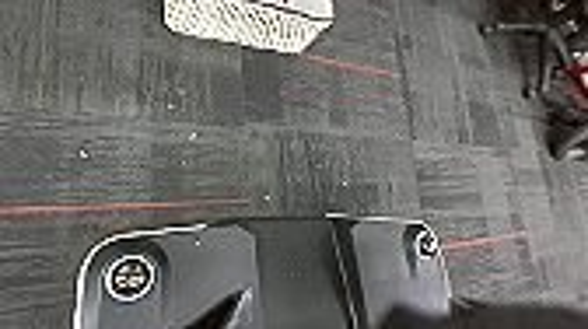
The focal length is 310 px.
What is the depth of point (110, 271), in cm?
39.4
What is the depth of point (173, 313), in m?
0.411
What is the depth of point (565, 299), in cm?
137.7
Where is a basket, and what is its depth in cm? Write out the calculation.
Location: (250, 19)
Opposite edges: (166, 26), (330, 26)
Size in the image = 330 - 166 = 164 px
Real size: about 41.7 cm
Depth = focal length * real size / size in the image = 310 * 41.7 / 164 = 78.8 cm
